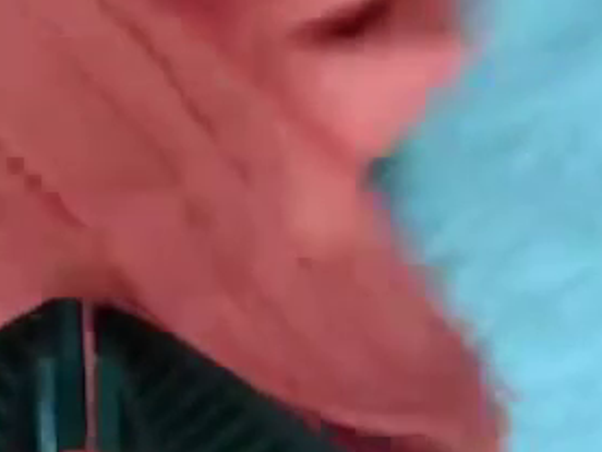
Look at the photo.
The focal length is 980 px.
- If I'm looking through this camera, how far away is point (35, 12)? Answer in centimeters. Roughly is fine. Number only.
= 12
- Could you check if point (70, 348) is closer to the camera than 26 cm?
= yes
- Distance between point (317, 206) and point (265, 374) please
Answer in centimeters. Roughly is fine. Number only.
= 3
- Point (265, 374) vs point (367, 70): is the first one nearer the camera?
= no
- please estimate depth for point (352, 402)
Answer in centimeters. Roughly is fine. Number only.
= 15
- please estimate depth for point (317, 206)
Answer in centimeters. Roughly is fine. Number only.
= 14
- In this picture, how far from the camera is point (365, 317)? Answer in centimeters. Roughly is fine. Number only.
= 15
